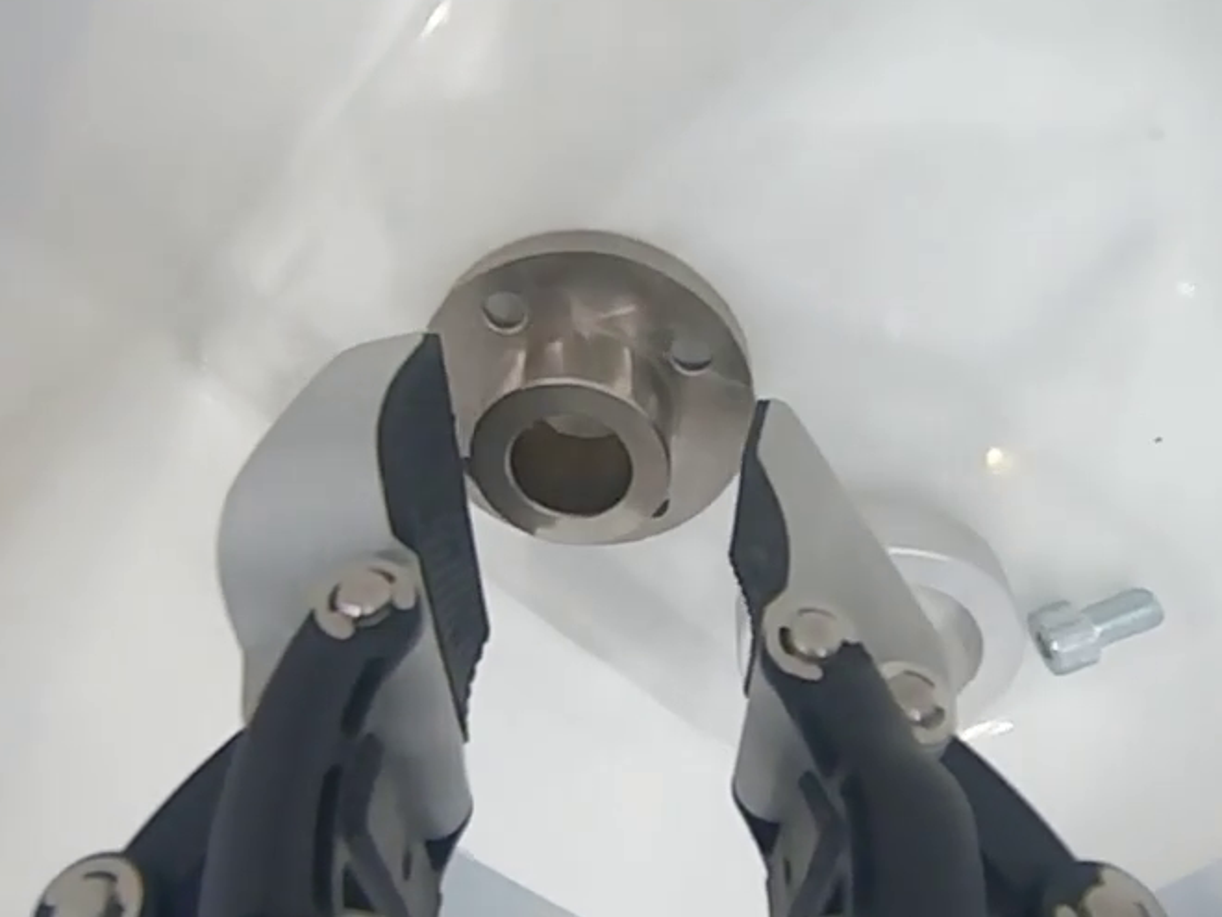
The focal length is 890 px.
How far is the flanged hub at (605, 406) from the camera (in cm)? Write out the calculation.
Actual size: about 4.8 cm
Endpoints: (557, 234), (642, 537)
Size in pixels = sqrt((642 - 557)^2 + (537 - 234)^2) = 315 px
Depth = focal length * actual size / size in pixels = 890 * 4.8 / 315 = 13.6 cm
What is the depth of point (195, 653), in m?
0.190
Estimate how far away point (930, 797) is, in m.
0.075
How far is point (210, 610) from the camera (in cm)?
18.4
